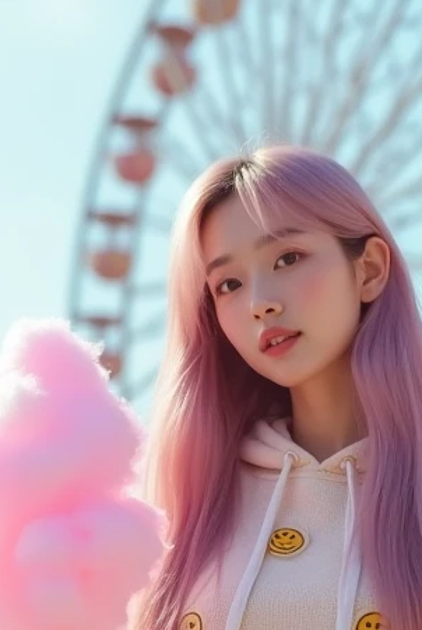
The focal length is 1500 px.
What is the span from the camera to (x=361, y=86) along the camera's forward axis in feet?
48.7

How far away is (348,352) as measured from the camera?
2.00 metres

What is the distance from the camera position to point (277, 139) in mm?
2158

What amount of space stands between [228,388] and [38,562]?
0.45 m

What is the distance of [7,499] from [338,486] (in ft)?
1.37

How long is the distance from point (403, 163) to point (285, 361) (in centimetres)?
1253

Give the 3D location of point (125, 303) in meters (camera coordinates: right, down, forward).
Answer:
(-1.03, -0.14, 18.24)

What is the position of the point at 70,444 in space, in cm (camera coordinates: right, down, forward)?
(-17, 16, 185)

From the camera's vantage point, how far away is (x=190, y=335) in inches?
83.2

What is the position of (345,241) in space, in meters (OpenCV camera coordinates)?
(0.18, -0.10, 1.98)

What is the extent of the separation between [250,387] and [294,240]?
0.94 feet

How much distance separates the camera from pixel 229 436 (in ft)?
6.71

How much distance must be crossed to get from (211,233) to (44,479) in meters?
0.41

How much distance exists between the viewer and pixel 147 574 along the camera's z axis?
5.92ft

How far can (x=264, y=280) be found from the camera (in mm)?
1933

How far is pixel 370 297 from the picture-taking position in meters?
2.00

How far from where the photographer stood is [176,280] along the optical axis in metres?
2.11

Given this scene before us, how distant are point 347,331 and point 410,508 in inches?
11.5
